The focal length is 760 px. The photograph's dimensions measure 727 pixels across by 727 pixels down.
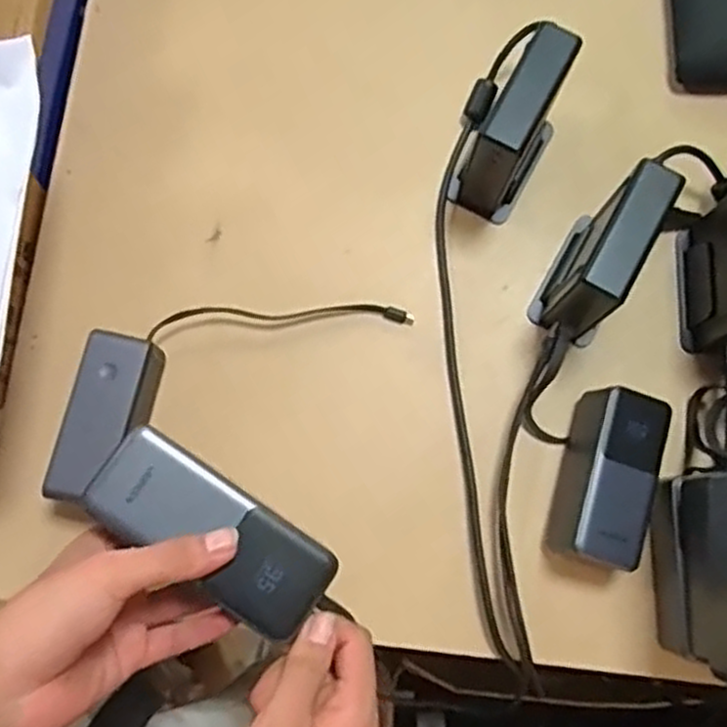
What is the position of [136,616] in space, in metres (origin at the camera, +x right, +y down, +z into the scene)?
(-0.123, 0.136, 0.412)

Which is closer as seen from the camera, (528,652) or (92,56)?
(528,652)

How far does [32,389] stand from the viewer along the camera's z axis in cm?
60.4

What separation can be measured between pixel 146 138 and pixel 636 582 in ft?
1.789

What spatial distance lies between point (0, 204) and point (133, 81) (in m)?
0.221

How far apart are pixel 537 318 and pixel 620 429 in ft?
0.391

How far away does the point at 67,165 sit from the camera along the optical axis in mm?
654

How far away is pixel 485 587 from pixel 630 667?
0.405ft

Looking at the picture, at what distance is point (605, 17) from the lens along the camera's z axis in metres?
0.681

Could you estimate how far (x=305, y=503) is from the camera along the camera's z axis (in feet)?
2.119

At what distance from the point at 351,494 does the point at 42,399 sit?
0.260m

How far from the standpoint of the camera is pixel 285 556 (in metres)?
0.391

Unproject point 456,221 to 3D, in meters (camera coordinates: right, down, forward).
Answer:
(0.080, -0.121, 0.651)

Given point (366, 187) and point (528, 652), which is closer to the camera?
point (528, 652)

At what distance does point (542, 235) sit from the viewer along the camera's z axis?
0.652m

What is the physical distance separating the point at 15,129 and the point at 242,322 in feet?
0.700

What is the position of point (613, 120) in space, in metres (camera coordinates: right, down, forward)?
(0.219, -0.213, 0.669)

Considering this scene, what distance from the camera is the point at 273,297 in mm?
627

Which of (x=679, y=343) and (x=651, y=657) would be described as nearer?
(x=651, y=657)

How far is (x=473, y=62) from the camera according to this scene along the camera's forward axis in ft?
2.196

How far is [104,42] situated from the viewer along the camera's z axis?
67.5 cm
